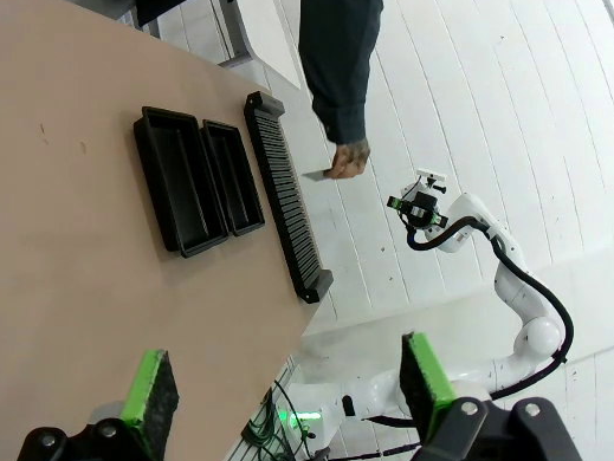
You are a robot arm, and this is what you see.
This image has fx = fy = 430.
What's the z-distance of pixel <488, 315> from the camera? Approx. 193.6cm
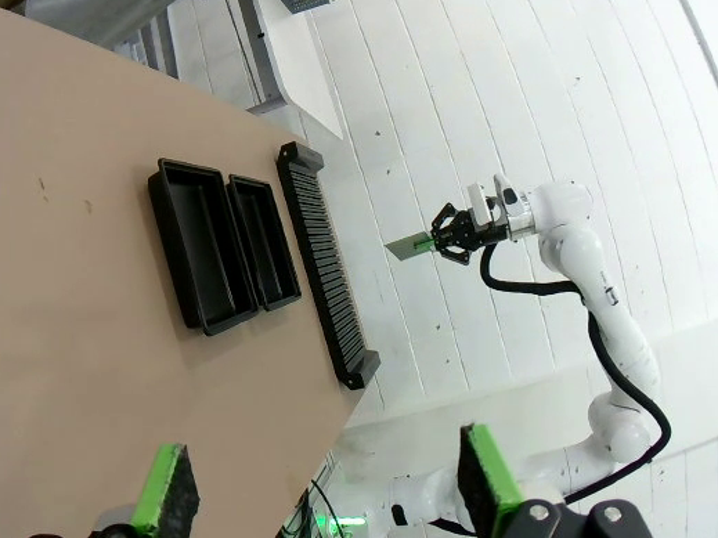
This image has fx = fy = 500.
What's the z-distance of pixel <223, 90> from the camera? Approx. 239.1cm
